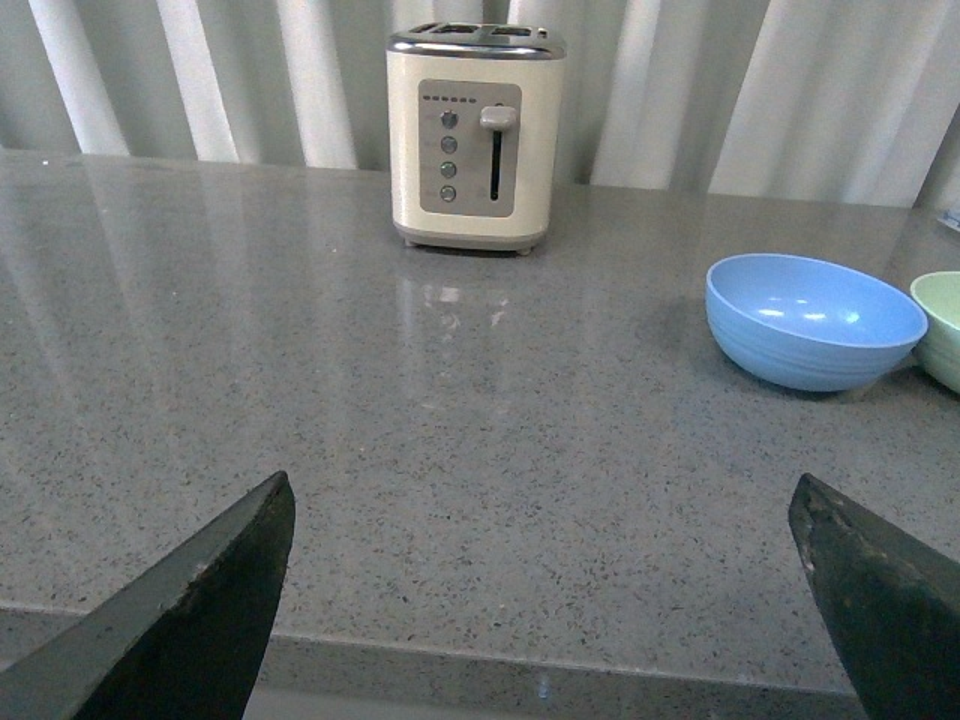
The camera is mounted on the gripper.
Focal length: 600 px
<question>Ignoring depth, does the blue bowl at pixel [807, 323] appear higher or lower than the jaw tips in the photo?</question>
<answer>higher</answer>
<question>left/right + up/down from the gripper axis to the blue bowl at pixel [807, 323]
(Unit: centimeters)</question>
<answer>23.8 centimeters right / 12.4 centimeters down</answer>
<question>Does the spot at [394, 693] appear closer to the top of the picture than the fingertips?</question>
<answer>no</answer>
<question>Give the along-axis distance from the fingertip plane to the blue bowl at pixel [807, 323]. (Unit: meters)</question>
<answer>0.326 meters</answer>
